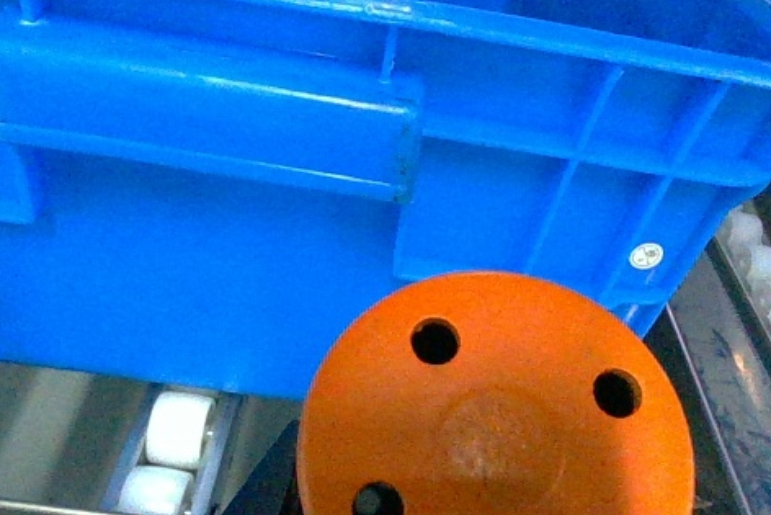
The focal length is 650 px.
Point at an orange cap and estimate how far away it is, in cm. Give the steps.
Position in the image: (497, 470)
Endpoints: (296, 471), (695, 471)
Span in the image = 695 - 296 = 399 px
Real span ≈ 4.4 cm
Depth = focal length · real span / span in the image = 650 · 4.4 / 399 = 7.2 cm
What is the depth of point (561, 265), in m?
0.192
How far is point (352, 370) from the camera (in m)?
0.073
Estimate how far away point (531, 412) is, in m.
0.071
